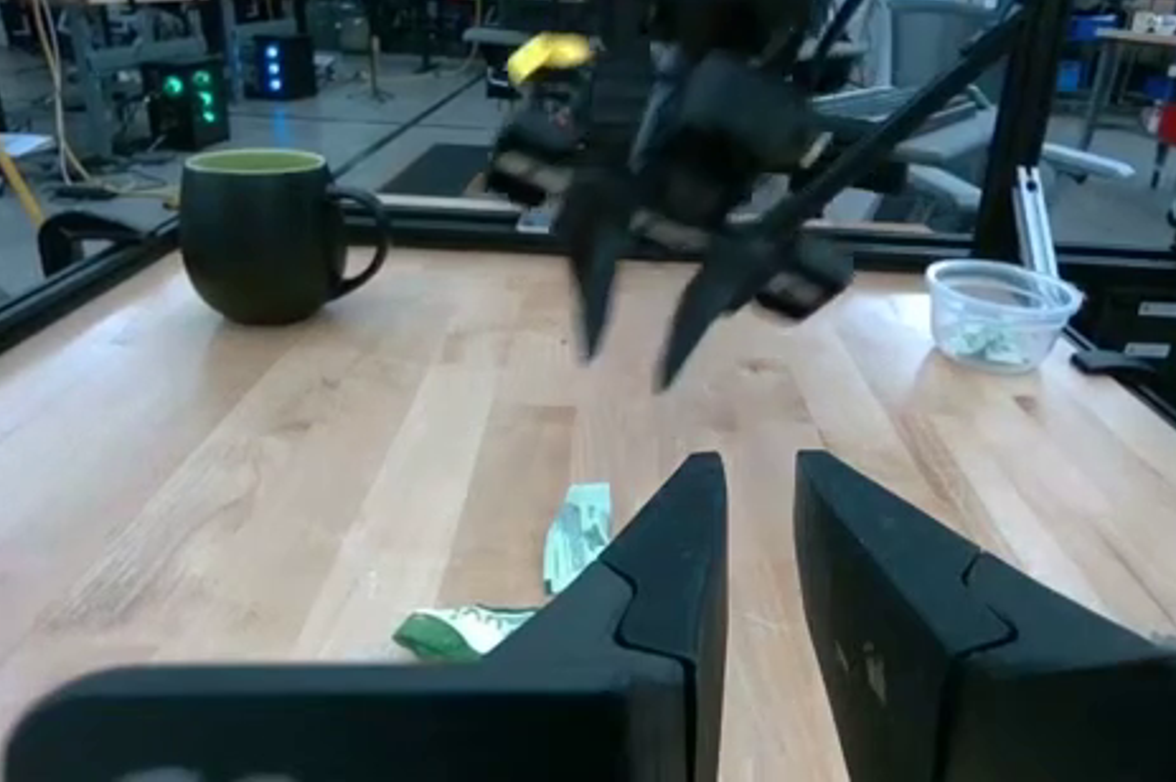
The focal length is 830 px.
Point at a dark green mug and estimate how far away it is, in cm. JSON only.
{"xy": [260, 199], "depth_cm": 51.5}
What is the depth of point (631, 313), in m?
0.622
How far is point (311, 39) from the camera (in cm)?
451.4
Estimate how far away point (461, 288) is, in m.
0.645
